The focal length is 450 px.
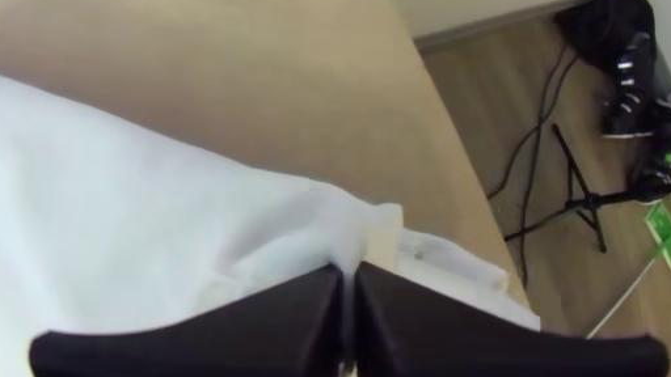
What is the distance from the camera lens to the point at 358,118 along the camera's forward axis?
0.651ft

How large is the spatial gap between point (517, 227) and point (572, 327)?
14.52 inches

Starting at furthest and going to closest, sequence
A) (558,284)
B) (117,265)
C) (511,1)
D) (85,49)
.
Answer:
(558,284) → (511,1) → (85,49) → (117,265)

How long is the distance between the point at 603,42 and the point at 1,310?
57.47 inches

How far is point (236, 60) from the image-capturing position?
0.632ft

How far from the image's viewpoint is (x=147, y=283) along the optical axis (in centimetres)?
15.2

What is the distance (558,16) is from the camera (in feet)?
4.003

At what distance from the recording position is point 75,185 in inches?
5.85

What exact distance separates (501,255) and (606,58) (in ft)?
4.347

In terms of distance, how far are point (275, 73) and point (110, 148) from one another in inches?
3.20

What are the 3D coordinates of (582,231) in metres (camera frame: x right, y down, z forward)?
(0.720, 0.136, 1.176)

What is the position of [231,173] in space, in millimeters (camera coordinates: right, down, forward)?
(-34, -5, 146)

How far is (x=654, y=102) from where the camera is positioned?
3.784 ft

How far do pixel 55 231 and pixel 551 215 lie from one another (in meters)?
1.210

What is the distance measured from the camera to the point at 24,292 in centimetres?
15.2

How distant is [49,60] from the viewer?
0.583ft

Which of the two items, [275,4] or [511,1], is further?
[511,1]

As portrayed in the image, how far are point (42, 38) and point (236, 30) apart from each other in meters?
0.100

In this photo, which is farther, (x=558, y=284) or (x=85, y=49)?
(x=558, y=284)

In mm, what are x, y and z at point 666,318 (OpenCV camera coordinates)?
(1156, 488, 1227)

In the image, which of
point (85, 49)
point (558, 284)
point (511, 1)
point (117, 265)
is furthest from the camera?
point (558, 284)

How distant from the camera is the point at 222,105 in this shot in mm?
189

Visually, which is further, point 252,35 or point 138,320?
point 252,35
